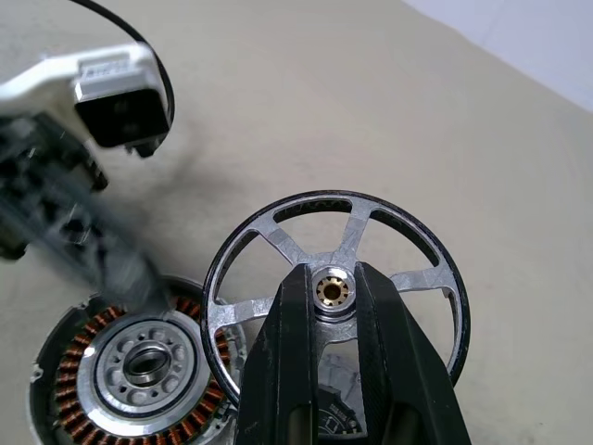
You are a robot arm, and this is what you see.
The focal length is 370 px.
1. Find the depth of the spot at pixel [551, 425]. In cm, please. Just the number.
19.1
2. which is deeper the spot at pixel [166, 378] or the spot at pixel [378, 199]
spot at pixel [166, 378]
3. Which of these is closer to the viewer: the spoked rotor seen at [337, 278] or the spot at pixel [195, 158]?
spoked rotor seen at [337, 278]
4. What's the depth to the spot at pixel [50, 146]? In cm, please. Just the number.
14.1
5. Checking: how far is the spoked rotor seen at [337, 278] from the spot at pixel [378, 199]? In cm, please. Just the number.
2.7
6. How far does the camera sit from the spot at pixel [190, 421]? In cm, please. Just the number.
15.0
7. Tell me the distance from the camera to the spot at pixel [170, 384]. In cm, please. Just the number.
15.5
